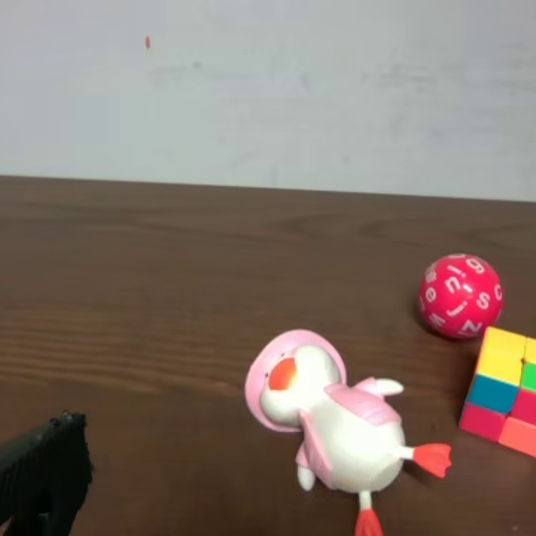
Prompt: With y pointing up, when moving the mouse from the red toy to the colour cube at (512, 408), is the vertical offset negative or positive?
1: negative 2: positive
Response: 1

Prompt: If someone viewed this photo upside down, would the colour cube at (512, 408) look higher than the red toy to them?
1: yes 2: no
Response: 1

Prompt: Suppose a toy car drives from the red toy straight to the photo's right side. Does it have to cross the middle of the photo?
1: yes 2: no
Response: 2

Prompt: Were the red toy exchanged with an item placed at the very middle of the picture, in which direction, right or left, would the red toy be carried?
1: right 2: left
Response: 2

